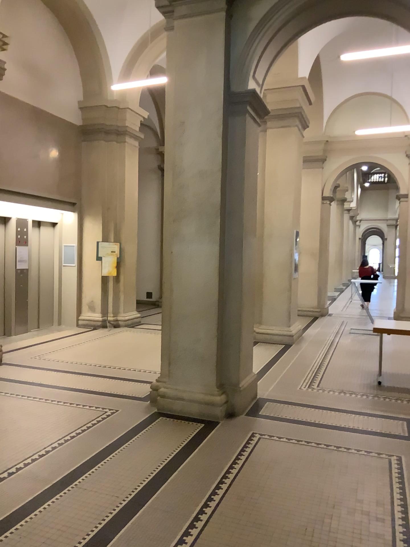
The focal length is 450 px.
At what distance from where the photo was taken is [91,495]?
296 centimetres

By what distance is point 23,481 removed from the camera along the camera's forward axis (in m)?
3.12

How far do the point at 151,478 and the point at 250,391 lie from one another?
1.80 m

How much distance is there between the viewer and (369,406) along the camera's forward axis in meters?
4.73

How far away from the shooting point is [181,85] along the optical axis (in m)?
4.57

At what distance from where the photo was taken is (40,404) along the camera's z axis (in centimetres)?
460

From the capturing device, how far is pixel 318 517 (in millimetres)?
2787

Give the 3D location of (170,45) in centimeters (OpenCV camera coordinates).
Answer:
(-34, -225, 460)

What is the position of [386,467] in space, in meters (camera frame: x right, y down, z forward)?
(1.37, 1.51, 3.42)

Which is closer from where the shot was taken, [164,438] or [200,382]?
[164,438]

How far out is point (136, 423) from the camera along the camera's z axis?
13.8 feet

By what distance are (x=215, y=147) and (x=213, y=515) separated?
3.15 meters

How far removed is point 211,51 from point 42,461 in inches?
154

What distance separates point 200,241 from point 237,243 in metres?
0.36

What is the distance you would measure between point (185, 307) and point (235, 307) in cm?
50

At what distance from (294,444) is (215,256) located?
1836 mm

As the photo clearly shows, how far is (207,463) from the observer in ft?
11.3

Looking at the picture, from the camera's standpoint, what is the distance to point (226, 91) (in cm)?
447

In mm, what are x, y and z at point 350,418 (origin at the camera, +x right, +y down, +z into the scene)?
(1418, 1468, 4410)
